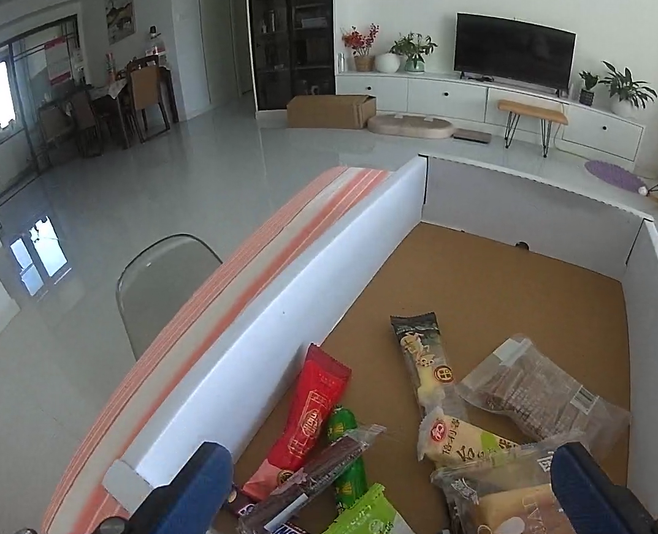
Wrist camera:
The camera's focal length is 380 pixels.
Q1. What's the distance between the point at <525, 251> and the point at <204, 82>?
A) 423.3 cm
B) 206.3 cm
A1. A

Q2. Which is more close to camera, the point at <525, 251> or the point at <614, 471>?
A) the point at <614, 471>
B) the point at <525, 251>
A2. A

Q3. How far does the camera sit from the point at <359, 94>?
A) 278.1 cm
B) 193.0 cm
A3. A

